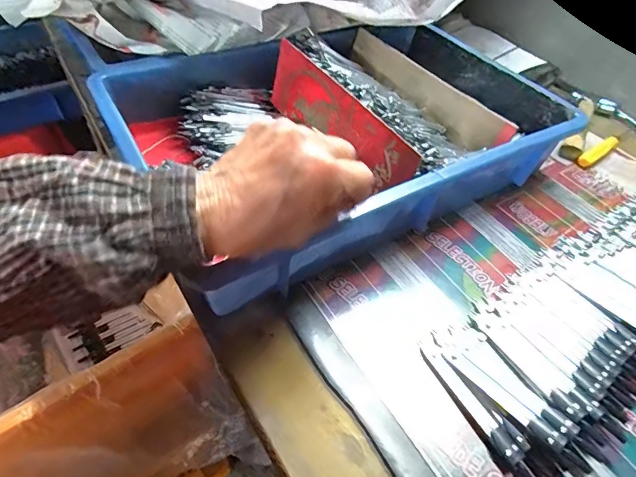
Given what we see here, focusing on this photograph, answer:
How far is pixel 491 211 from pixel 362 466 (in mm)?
287

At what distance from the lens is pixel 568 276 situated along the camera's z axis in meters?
0.367

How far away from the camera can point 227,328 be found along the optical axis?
12.89 inches

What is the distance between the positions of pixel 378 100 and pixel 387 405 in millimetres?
279

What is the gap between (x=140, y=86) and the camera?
0.446 m

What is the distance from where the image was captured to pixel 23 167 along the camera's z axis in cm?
21.0

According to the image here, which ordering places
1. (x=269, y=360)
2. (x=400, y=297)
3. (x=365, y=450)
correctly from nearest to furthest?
1. (x=365, y=450)
2. (x=269, y=360)
3. (x=400, y=297)

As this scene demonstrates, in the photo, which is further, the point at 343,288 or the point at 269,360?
the point at 343,288

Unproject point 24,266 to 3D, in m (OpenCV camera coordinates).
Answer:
(-0.143, 0.014, 0.201)

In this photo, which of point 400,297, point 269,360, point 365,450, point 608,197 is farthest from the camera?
point 608,197

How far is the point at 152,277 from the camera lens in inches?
8.86

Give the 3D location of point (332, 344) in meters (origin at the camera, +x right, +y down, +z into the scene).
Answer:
(0.011, 0.082, 0.317)

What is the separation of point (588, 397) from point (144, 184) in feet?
1.054

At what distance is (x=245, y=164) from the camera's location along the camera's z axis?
8.98 inches

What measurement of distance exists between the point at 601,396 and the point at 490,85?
364 millimetres

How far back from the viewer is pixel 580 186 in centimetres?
47.7

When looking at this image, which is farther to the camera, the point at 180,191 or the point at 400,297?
the point at 400,297

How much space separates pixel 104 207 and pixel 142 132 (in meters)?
0.283

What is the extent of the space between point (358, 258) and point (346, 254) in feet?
0.068

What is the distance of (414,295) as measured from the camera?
1.175ft

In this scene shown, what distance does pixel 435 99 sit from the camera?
0.453m

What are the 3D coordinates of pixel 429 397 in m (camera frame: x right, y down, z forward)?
(0.081, 0.115, 0.298)

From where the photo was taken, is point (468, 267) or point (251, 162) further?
point (468, 267)
